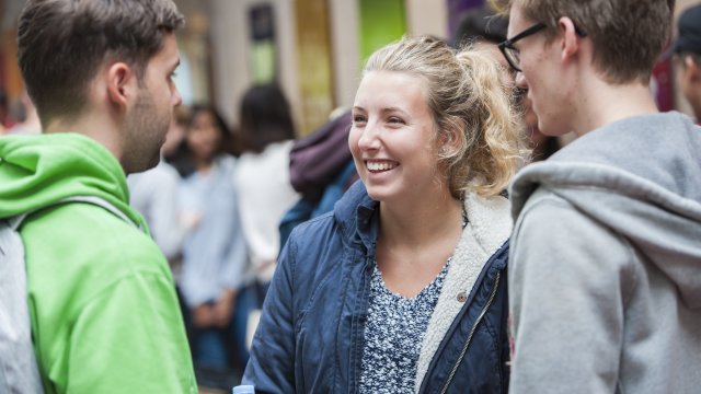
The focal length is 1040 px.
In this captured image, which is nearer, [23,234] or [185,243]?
[23,234]

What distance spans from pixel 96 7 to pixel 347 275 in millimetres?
943

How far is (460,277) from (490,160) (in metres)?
0.43

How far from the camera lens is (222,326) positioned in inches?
293

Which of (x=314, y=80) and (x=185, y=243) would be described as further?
(x=314, y=80)

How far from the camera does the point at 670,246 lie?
1.95 m

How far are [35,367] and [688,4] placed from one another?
4.66m

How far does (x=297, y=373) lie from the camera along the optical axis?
278cm

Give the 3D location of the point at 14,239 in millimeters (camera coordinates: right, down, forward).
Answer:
(-694, 87, 2158)

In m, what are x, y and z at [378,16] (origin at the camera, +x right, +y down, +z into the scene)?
(0.23, -1.48, 8.55)

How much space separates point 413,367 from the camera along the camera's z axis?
8.84 feet

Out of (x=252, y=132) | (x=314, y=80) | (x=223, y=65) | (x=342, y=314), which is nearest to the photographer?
(x=342, y=314)

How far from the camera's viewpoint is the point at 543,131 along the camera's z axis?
2211mm

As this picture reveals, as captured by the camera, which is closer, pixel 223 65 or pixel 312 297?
pixel 312 297

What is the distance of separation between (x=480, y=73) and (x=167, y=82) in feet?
3.04

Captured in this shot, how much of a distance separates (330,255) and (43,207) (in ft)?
2.91

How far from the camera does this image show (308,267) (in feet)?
9.32

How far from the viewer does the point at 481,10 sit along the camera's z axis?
454 centimetres

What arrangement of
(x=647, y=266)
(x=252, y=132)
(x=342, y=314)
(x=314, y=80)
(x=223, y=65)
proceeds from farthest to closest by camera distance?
(x=223, y=65) > (x=314, y=80) > (x=252, y=132) > (x=342, y=314) > (x=647, y=266)

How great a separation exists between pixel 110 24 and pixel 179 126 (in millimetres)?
6566

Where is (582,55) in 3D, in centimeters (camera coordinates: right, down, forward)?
(46, -28, 207)

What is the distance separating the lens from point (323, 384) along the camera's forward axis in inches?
107

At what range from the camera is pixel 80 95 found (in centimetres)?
243
